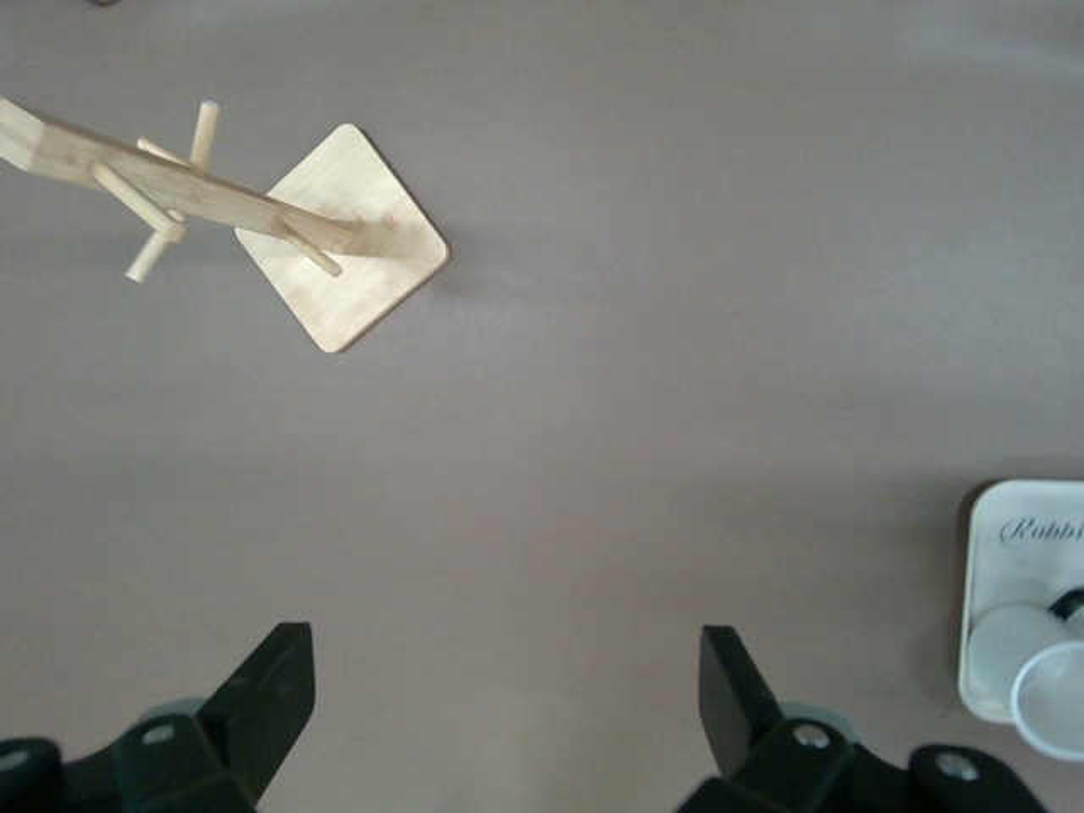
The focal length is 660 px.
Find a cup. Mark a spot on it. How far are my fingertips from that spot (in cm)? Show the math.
Where the fingertips would meet: pixel (506, 661), depth: about 16.4 cm
Cup: pixel (1025, 656), depth: about 51.5 cm
Forward = object depth - fingertip depth = 51.5 - 16.4 = 35.1 cm
Right of the fingertips: about 38.9 cm
Down from the fingertips: about 13.0 cm
Straight-line distance = sqrt(forward^2 + right^2 + down^2) = sqrt(35.1^2 + 38.9^2 + 13.0^2) = 54.0 cm
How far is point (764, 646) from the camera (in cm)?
61.9
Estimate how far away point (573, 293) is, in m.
0.61
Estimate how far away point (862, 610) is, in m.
0.60
